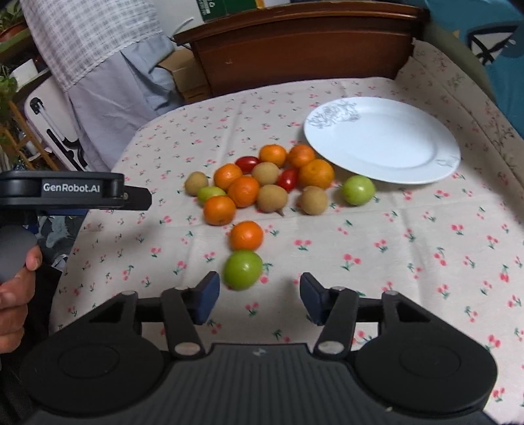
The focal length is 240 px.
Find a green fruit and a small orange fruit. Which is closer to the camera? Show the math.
Green fruit: at (242, 269), depth ≈ 18.4 cm
Small orange fruit: at (219, 208), depth ≈ 22.7 cm
Compare the depths: 18.4 < 22.7
Closer: green fruit
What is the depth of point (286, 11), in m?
0.304
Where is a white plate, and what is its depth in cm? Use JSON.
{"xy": [375, 138], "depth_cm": 27.2}
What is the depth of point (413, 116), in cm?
27.6
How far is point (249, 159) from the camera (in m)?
0.278
